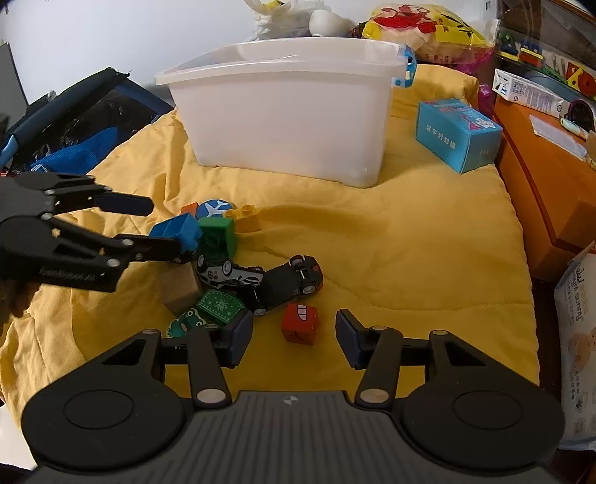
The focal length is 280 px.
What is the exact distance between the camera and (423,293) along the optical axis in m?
0.194

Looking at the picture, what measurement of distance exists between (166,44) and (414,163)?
3.260ft

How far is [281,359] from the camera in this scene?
6.96 inches

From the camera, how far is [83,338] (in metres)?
0.184

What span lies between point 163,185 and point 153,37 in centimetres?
89.2

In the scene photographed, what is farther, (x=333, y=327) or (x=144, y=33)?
(x=144, y=33)

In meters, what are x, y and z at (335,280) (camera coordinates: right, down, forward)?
(0.031, 0.024, 0.213)

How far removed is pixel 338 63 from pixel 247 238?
0.559 feet

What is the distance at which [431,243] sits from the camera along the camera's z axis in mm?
223

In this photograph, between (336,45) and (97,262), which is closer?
(97,262)

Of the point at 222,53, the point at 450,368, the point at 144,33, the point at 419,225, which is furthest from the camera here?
the point at 144,33

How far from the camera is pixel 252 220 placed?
0.250m

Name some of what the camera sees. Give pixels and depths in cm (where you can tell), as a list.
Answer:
- red cube (300, 323): 17.6 cm
- blue box (458, 136): 28.0 cm
- blue brick (178, 229): 20.7 cm
- orange box (540, 186)

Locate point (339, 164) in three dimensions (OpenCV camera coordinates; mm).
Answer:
(46, -88, 278)

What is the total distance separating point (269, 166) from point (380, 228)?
149 millimetres

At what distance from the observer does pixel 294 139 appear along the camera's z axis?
27.1 cm

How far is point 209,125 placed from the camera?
0.292 metres

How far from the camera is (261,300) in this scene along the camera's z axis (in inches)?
7.87
